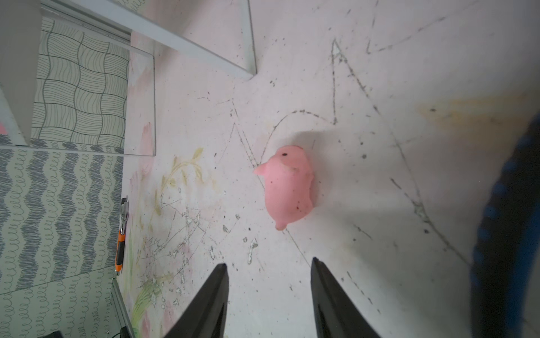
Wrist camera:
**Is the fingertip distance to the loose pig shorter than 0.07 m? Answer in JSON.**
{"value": true}

